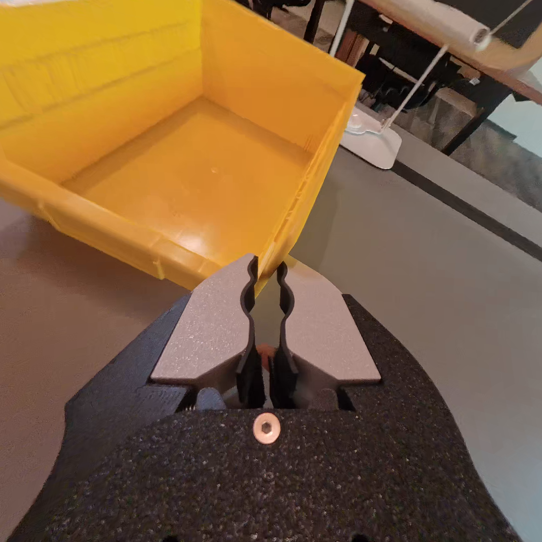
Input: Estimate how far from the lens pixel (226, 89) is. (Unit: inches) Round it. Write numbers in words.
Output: Twelve inches.
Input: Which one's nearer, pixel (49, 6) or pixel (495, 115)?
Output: Pixel (49, 6).
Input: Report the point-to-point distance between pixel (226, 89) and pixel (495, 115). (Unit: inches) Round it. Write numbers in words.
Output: One hundred eighty-eight inches.
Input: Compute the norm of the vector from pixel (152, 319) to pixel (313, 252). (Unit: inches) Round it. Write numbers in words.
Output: Six inches.
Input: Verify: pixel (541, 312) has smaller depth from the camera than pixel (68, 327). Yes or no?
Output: No.
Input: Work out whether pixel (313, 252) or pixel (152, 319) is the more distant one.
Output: Pixel (313, 252).
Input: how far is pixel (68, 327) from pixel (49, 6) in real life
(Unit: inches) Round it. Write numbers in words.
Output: Eight inches.
